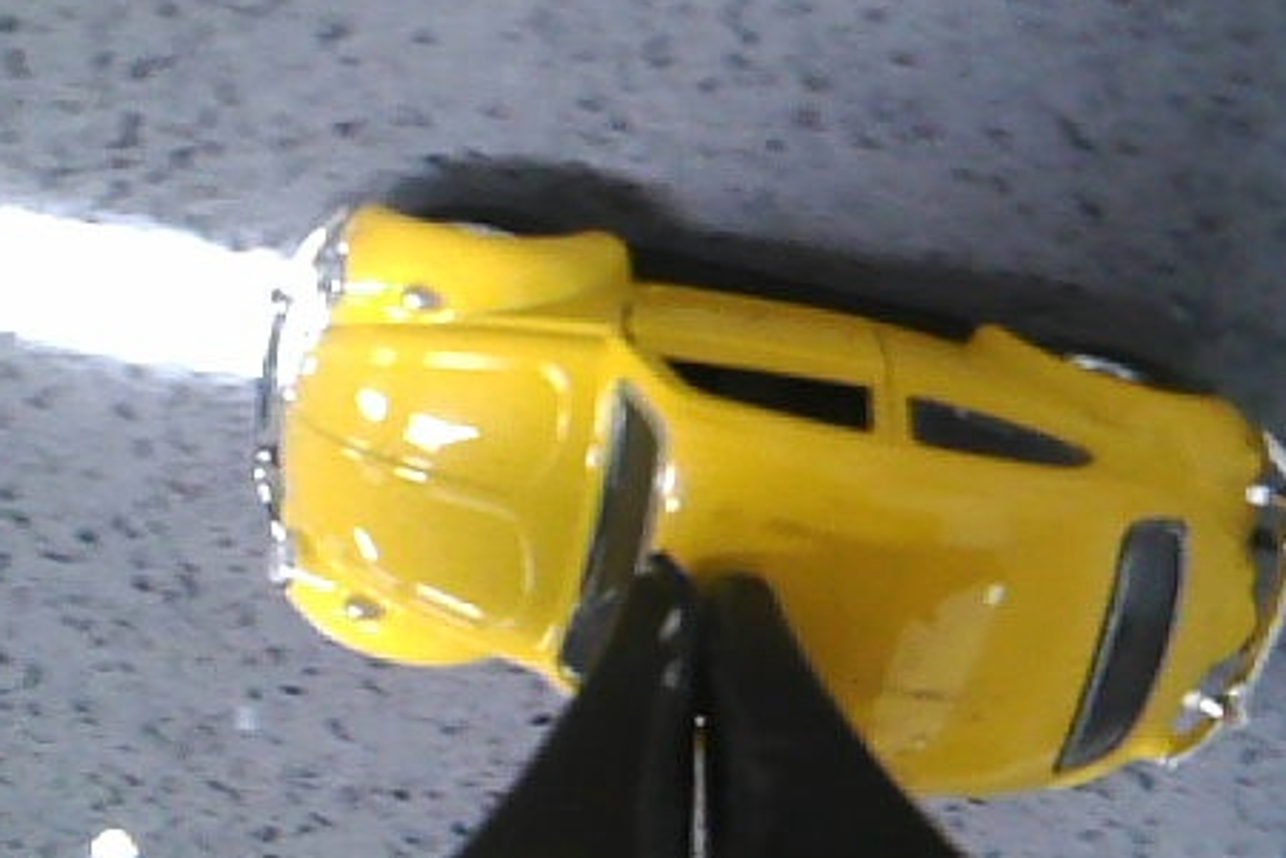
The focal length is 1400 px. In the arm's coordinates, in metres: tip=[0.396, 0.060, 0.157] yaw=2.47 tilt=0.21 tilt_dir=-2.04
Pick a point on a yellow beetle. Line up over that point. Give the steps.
Yellow beetle: at (1030, 556)
Going straight down, the gripper lands at: (727, 505)
Error right in the picture ≈ 0.028 m
Error up in the picture ≈ 0.005 m (measured parallel to the ground, though from here the point appears below the landing spot)
Picture right, in the arm's axes = (cos(yaw), sin(yaw)) = (cos(2.47), sin(2.47)) = (-0.783, 0.622)
Picture up, in the arm's axes = (-sin(yaw), cos(yaw)) = (-0.622, -0.783)
Move = error right · picture right + error up · picture up = 0.028 · (-0.783, 0.622) + 0.005 · (-0.622, -0.783) = (-0.025, 0.014) m
Target = tip + move = (0.396, 0.060) + (-0.025, 0.014) = (0.371, 0.074) m
Length of the move = √((-0.025)² + 0.014²) = 0.029 m
Already lined up (within 0.02 m)? 0.029 ≥ 0.02, so no
